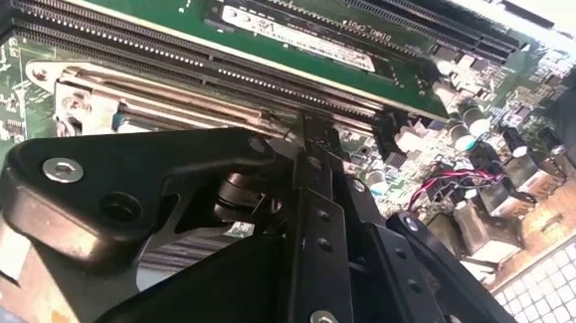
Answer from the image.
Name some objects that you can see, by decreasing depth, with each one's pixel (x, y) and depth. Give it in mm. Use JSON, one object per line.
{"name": "cylindrical capacitor", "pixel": [376, 182], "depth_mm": 174}
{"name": "cylindrical capacitor", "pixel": [545, 135], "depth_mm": 165}
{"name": "cylindrical capacitor", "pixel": [515, 143], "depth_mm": 161}
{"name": "red and black wire", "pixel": [486, 179], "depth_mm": 160}
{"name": "cylindrical capacitor", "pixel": [463, 140], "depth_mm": 158}
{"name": "cylindrical capacitor", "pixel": [477, 122], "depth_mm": 152}

